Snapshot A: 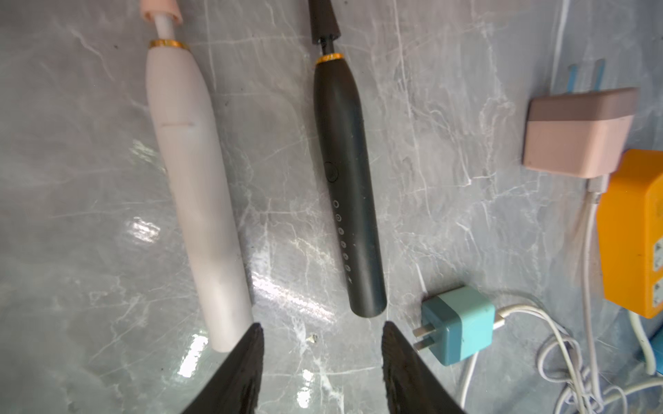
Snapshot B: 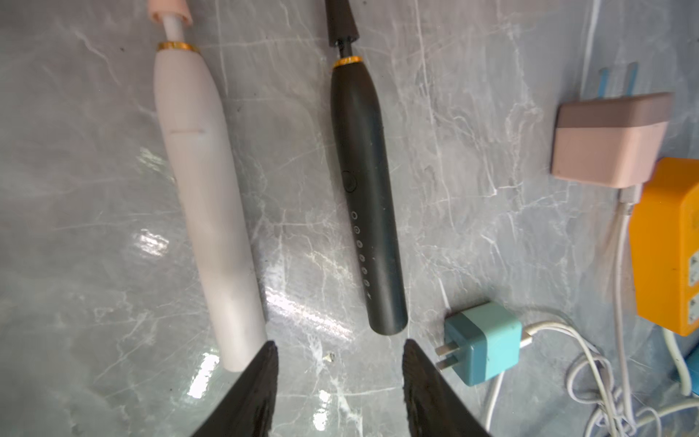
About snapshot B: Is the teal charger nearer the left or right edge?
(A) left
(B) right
B
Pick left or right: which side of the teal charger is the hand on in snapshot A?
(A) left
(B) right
A
